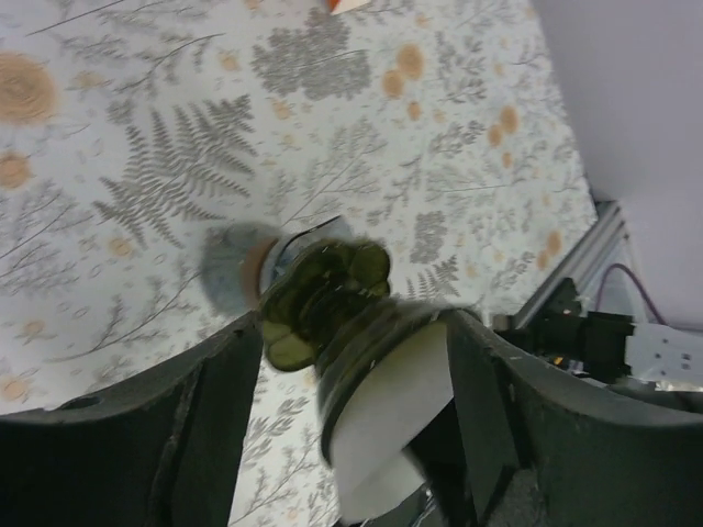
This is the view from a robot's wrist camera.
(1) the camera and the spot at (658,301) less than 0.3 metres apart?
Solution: no
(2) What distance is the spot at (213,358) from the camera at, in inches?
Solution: Estimated at 3.9 inches.
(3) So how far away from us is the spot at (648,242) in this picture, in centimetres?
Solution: Estimated at 77.8 centimetres.
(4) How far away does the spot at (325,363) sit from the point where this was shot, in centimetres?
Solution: Depth: 20.6 centimetres.
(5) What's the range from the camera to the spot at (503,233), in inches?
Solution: Somewhere near 23.0 inches.
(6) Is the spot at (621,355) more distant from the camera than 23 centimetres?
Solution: yes
